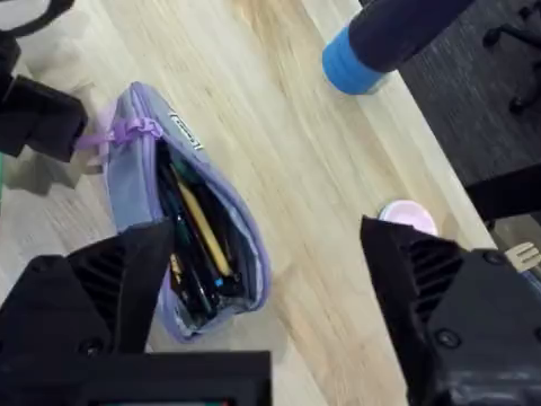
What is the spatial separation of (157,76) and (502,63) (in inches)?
83.56

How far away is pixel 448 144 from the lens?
5.788 feet

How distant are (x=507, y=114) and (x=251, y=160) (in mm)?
1945

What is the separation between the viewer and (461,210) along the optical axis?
0.540 m

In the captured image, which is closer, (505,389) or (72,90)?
(505,389)

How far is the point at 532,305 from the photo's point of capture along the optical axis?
0.119 m

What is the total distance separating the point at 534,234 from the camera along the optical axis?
5.668 feet

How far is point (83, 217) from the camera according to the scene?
35.9 cm

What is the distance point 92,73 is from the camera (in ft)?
1.271

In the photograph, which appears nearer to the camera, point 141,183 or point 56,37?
point 141,183

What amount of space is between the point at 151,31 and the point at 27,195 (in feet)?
0.670

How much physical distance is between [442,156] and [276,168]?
24.4 centimetres

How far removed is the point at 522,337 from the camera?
0.357 ft

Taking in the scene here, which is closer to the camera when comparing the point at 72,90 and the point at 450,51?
the point at 72,90

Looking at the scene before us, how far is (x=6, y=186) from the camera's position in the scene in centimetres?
34.0

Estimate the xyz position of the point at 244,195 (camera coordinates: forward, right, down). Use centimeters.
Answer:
(42.4, -2.7, -0.8)

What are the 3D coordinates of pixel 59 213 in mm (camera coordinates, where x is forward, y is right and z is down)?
(352, -182, 9)
